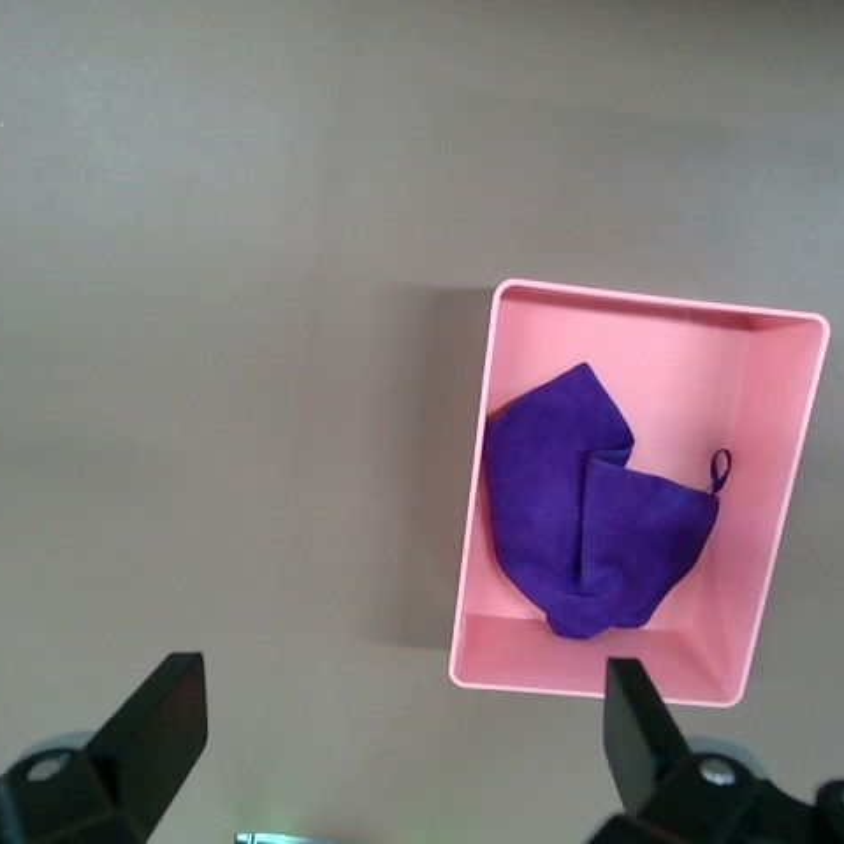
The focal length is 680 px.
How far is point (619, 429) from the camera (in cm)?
57.6
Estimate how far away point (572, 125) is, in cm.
53.3
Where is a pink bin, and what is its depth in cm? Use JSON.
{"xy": [705, 377], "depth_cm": 58.4}
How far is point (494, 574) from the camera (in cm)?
62.4
